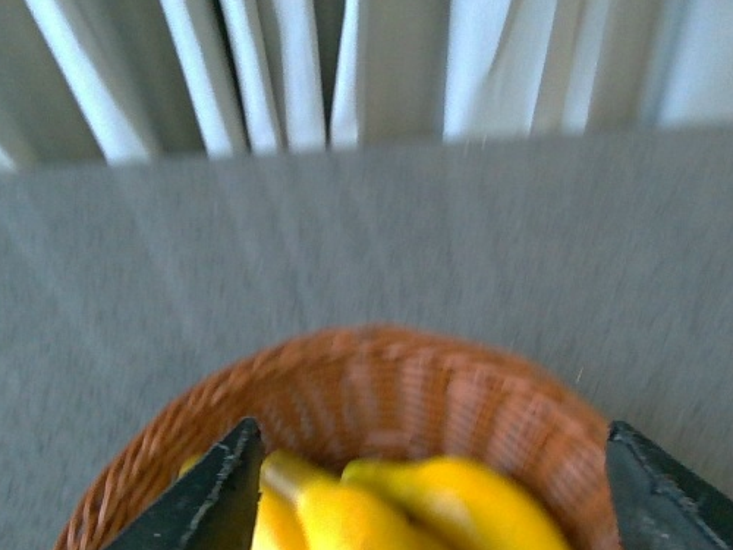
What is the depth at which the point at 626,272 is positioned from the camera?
1.221 feet

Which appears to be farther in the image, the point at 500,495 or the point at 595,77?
the point at 595,77

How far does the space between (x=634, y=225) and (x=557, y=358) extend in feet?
0.440

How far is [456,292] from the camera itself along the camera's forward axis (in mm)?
376

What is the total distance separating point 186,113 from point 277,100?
0.098 m

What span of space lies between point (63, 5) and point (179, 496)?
0.475 meters

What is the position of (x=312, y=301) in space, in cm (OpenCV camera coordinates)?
(-3.5, 1.8, 38.5)

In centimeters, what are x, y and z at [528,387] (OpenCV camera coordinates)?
(6.9, 4.8, 24.4)

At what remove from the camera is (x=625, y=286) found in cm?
36.3

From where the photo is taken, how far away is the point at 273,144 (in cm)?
52.1

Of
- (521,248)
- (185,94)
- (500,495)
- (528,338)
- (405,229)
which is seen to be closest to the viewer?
(500,495)

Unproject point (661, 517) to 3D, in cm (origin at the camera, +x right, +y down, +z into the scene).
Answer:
(4.1, 3.4, 7.8)

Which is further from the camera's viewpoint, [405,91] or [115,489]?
[405,91]

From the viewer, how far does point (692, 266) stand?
0.369 metres

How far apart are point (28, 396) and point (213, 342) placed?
11.5 cm

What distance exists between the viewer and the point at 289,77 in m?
0.474

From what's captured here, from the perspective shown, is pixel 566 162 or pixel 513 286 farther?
pixel 566 162

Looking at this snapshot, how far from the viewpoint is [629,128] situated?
504 millimetres

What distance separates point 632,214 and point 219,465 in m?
0.396

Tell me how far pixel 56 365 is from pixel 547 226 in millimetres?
340

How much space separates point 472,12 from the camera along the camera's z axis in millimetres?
418

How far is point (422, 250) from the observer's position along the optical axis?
0.408 metres

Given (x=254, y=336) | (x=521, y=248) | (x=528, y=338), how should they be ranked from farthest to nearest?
(x=521, y=248) → (x=254, y=336) → (x=528, y=338)
